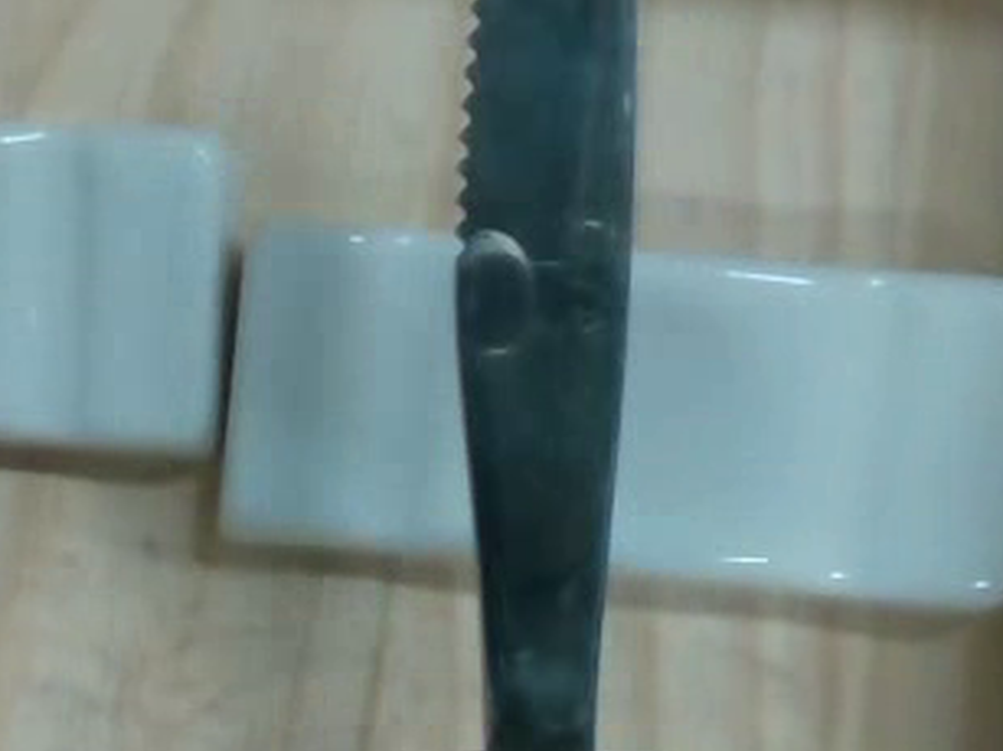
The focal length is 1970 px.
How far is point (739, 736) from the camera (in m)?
0.284
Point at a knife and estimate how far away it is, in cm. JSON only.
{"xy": [547, 321], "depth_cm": 17.1}
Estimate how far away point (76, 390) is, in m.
0.277
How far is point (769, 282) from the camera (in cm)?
26.9
